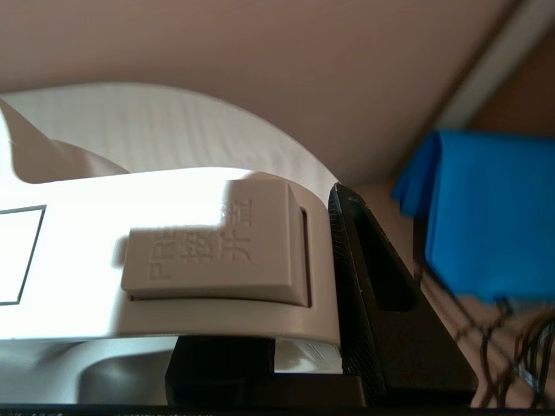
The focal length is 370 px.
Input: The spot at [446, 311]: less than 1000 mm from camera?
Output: yes
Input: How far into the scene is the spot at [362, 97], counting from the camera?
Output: Looks like 568 mm.
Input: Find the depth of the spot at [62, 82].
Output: I'd say 449 mm.
